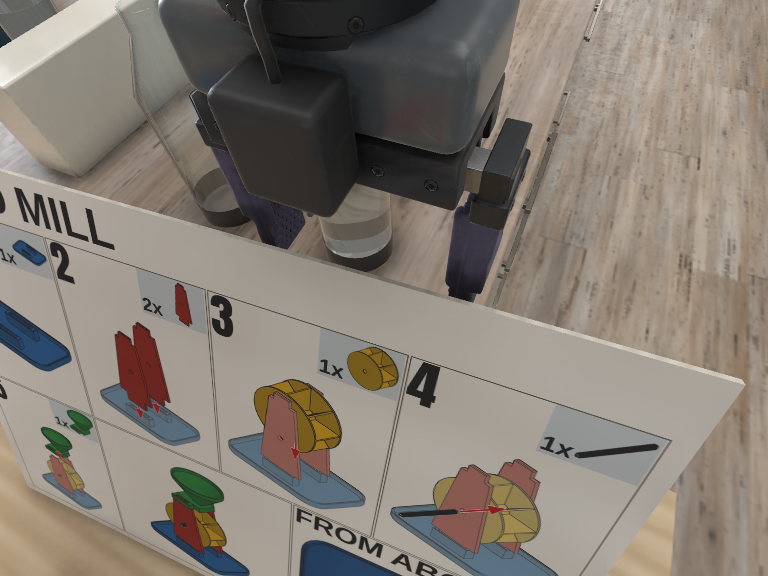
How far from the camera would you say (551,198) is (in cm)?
174.5

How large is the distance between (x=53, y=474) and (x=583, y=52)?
2792 mm

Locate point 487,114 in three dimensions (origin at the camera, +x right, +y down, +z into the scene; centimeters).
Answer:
(3.2, -5.4, 13.2)

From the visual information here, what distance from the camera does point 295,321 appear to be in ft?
0.618

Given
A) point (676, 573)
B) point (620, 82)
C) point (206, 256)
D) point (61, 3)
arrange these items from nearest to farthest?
1. point (206, 256)
2. point (61, 3)
3. point (676, 573)
4. point (620, 82)

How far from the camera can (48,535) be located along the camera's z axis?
1.177 feet

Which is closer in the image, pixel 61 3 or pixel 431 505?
pixel 431 505

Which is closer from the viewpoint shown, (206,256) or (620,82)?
(206,256)

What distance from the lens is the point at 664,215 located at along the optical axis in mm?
1670

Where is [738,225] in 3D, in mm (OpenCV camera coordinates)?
(1367, -241, 1628)

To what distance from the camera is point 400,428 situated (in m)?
0.195

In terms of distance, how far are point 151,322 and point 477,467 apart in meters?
0.179

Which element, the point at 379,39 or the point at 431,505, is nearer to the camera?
the point at 379,39

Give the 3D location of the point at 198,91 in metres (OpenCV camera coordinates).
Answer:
(-0.062, -0.066, 0.142)

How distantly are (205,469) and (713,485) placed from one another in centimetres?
141.3

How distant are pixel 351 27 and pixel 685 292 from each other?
5.735ft

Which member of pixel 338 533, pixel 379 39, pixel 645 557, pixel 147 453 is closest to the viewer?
pixel 379 39

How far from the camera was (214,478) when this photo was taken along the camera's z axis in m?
0.267

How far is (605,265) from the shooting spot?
5.105 feet

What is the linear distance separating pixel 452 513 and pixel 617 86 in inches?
98.76

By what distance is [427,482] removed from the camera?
0.205 metres

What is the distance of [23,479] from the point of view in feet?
1.260

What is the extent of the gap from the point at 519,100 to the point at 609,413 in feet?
1.944
